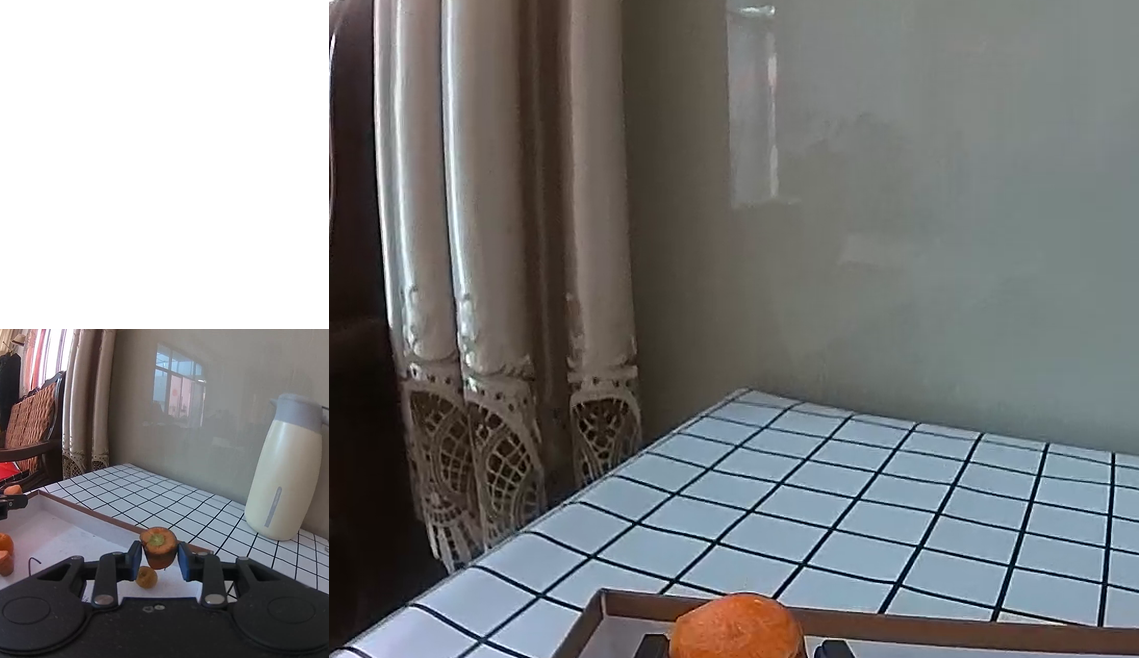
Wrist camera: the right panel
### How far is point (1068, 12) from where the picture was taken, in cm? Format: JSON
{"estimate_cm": 46.8}

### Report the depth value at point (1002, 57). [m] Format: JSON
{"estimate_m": 0.495}

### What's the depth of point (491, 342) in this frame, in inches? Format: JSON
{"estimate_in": 21.7}

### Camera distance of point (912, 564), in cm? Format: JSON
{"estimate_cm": 34.8}

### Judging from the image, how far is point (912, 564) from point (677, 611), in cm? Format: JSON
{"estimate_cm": 15.0}

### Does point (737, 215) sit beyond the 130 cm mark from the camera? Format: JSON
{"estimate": false}

